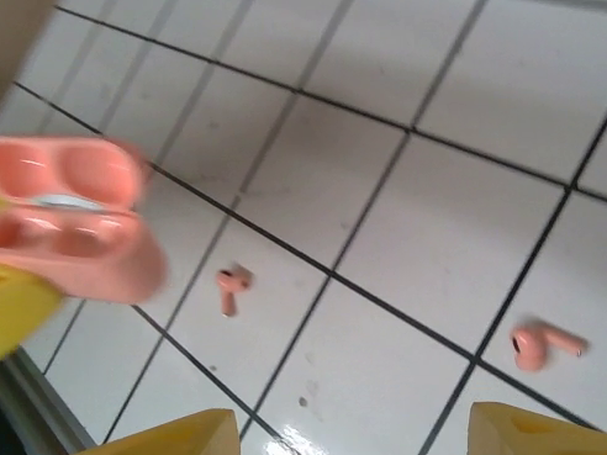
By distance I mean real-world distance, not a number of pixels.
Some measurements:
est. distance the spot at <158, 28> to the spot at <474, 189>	35 cm.
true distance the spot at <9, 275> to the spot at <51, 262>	2 cm.
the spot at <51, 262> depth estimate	15 cm.
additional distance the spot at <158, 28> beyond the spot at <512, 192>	22 cm.
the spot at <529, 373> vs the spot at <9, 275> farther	The spot at <529, 373>.
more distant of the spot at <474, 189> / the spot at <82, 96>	The spot at <82, 96>.
